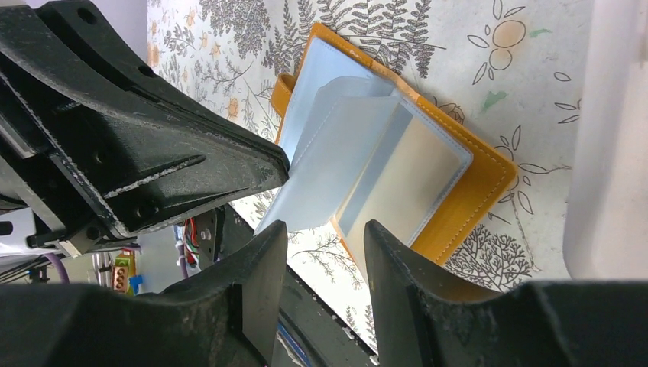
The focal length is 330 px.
depth reading for pixel (44, 17) (millimeters):
134
deeper of pixel (323, 319) and pixel (344, 242):
pixel (323, 319)
pixel (306, 177) camera range (millimeters):
159
